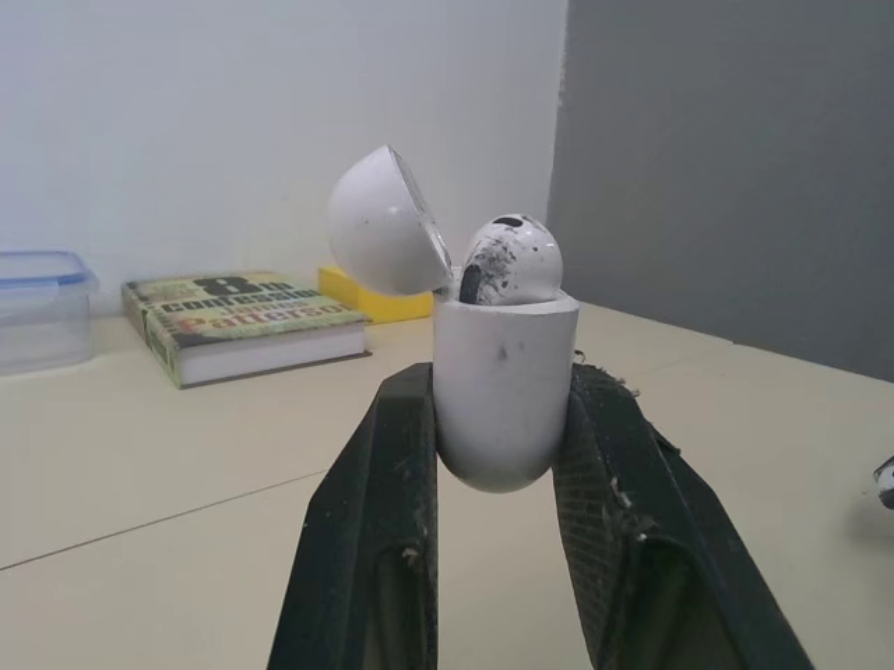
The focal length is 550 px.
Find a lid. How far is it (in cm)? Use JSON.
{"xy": [386, 243], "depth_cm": 7.2}
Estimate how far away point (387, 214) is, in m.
0.07
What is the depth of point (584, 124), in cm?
86.1
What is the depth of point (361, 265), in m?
0.07
